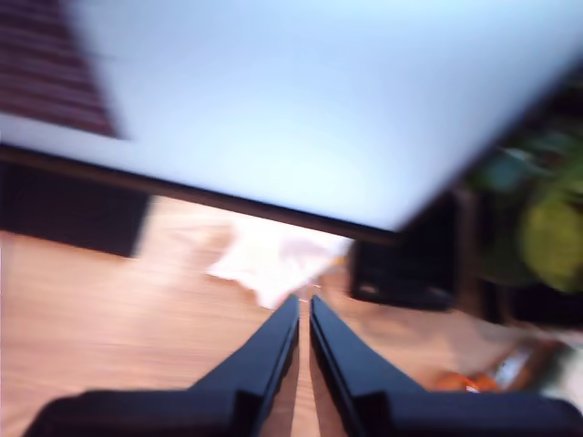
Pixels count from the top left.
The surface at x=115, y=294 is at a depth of 349 millimetres.
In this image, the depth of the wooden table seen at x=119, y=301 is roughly 348 millimetres.
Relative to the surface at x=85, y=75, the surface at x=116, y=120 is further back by 28 millimetres.
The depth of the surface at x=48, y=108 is 198 millimetres.
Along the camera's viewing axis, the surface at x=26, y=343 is 332 millimetres out.
